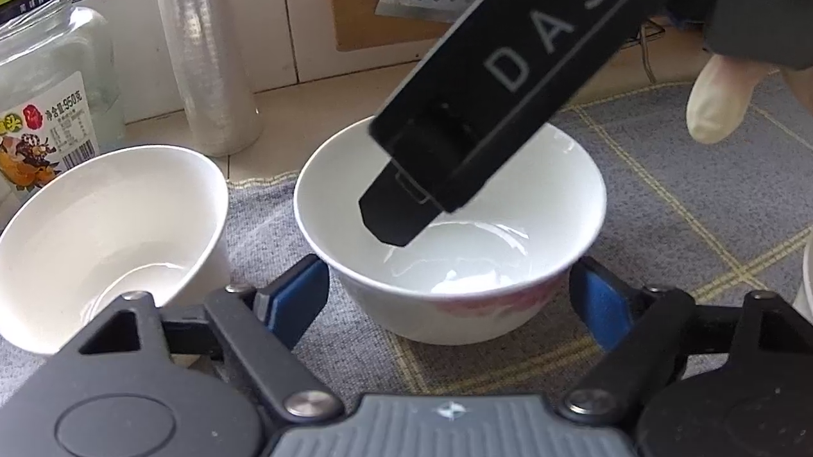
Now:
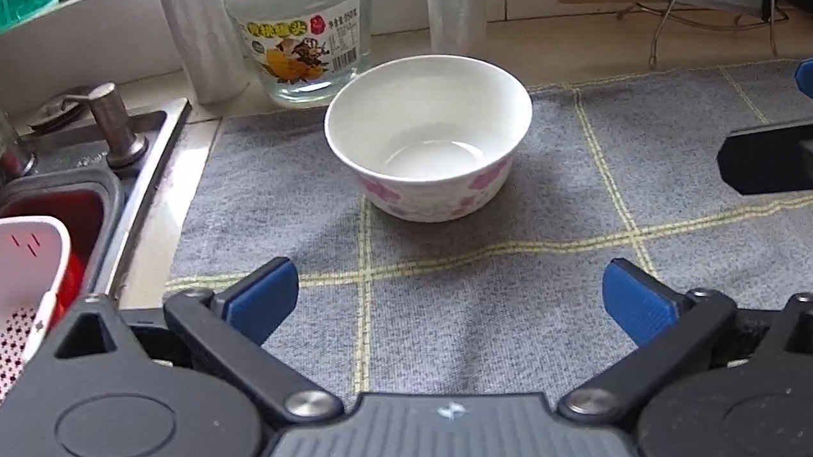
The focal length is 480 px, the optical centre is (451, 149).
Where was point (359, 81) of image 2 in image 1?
[47, 193]
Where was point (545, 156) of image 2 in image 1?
hidden
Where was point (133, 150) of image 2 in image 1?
out of view
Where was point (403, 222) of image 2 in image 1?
hidden
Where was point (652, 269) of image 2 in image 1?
out of view
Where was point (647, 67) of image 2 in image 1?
hidden
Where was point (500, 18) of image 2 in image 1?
[290, 82]
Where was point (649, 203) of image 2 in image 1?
hidden
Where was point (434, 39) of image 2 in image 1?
[190, 122]
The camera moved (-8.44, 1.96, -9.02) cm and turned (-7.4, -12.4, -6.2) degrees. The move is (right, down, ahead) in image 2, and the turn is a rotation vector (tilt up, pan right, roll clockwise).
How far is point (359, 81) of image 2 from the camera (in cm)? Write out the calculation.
Same point in image 1: (47, 193)
Lens distortion: too large to triangulate
Estimated depth ≈ 27.6 cm
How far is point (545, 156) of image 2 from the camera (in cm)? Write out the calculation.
Same point in image 1: hidden, so can't triangulate
Estimated depth ≈ 29.1 cm
